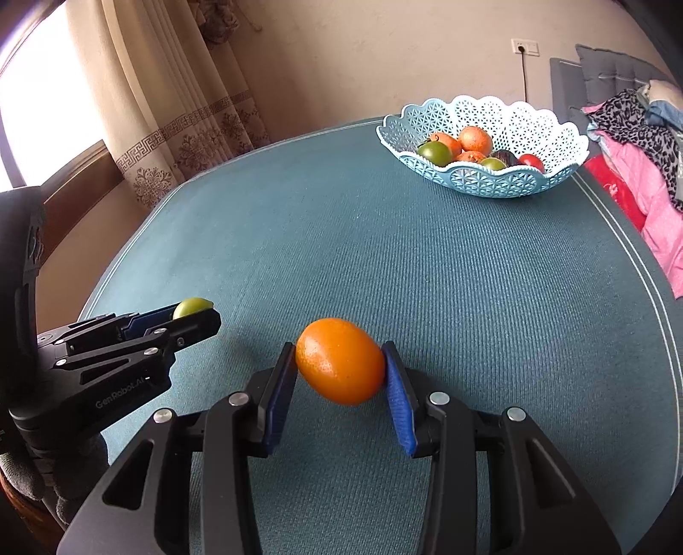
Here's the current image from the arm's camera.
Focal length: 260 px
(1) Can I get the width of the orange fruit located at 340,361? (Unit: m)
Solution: It's about 0.042 meters across.
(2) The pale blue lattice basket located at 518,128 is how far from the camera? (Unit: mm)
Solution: About 225 millimeters from the camera.
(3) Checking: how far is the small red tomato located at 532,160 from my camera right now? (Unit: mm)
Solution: 179 millimeters or so.
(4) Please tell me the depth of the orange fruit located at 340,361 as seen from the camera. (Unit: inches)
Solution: Maybe 4.0 inches.
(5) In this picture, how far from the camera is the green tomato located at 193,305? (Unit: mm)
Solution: Roughly 157 millimeters.
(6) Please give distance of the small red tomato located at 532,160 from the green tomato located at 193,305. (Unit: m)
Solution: About 0.312 meters.
